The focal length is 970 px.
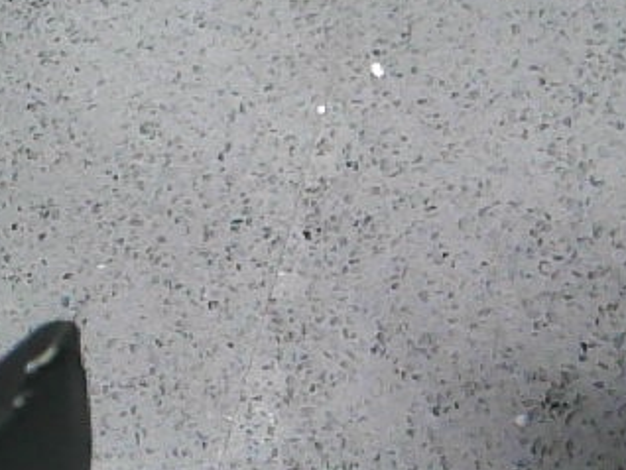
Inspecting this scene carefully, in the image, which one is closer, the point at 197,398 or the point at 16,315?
the point at 197,398

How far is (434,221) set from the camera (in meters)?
0.28

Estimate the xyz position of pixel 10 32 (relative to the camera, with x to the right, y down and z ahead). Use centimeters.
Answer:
(-10.4, -7.0, 33.3)

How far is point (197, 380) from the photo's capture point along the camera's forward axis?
11.12 inches

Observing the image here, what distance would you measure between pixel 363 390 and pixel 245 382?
0.03m

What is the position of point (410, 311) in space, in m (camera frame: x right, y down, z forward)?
(0.027, 0.021, 0.272)

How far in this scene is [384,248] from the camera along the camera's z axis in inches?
10.96

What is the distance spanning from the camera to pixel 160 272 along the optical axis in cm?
29.4

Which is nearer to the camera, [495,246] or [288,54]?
[495,246]

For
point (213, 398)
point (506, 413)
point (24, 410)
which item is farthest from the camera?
point (213, 398)

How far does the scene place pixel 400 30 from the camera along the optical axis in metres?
0.29

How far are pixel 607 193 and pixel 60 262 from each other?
164 millimetres

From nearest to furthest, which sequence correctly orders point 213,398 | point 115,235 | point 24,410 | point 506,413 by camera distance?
point 24,410
point 506,413
point 213,398
point 115,235

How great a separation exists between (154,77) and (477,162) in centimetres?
10.9

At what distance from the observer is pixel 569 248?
0.27m

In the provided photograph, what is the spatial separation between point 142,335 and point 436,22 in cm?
12.8

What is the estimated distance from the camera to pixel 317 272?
282mm

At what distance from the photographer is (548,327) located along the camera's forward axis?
0.26 metres

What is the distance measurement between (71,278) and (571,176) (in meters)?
0.15

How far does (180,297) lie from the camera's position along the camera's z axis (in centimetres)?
29.1

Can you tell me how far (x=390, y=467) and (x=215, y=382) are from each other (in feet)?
0.18

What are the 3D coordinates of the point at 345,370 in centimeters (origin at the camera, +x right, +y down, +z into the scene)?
(0.9, 3.7, 27.2)

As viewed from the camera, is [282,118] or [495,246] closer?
[495,246]
